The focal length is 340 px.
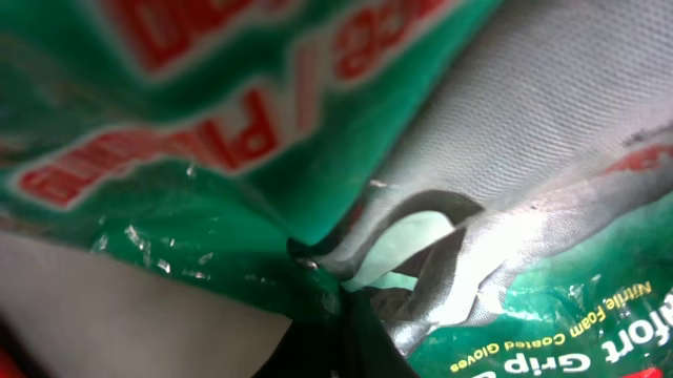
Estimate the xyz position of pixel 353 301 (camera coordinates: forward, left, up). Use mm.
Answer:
(85, -4, -28)

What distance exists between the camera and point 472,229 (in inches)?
3.94

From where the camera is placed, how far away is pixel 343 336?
7.5 cm

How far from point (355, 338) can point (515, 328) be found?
0.269ft

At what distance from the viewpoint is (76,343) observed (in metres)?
0.102

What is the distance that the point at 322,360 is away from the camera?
0.064 metres

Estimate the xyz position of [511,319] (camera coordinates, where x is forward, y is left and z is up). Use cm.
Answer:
(12.1, -6.2, -4.6)

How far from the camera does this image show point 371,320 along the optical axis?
0.075m

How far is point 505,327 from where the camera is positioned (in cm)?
12.1

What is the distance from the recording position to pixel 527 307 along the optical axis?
121mm

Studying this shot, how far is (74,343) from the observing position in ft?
0.336

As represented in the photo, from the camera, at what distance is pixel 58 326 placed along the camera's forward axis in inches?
3.91

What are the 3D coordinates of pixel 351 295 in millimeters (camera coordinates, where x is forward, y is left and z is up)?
(91, -4, -28)
